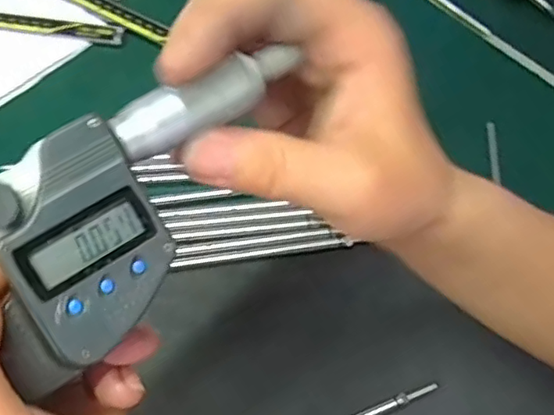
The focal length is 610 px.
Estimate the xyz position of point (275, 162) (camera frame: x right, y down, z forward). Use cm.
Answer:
(-0.1, -1.3, 18.2)

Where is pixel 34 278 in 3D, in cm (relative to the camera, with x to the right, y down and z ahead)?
(-6.2, 1.8, 15.0)

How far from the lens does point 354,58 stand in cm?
19.2

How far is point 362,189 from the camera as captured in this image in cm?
18.6

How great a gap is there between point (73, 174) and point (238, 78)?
5.6 cm

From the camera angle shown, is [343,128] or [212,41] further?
[343,128]

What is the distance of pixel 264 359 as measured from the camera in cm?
36.7

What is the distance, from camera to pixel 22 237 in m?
0.149

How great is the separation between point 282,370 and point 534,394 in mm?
151

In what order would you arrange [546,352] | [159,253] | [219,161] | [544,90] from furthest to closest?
[544,90], [546,352], [219,161], [159,253]

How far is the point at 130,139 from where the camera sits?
0.549ft

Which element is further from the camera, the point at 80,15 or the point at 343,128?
the point at 80,15

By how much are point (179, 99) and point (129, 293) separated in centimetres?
5.6

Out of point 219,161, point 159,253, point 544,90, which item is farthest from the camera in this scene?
point 544,90

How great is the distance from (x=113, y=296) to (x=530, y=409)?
1.009 ft

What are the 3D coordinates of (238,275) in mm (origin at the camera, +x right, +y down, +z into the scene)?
(-24, 43, 373)

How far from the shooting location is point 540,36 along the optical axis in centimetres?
48.8

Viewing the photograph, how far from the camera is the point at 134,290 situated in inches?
6.22

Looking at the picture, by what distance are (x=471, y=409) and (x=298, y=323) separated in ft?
0.375

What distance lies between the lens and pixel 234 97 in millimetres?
179

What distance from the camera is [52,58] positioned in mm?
462

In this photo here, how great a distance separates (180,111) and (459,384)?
0.280 metres
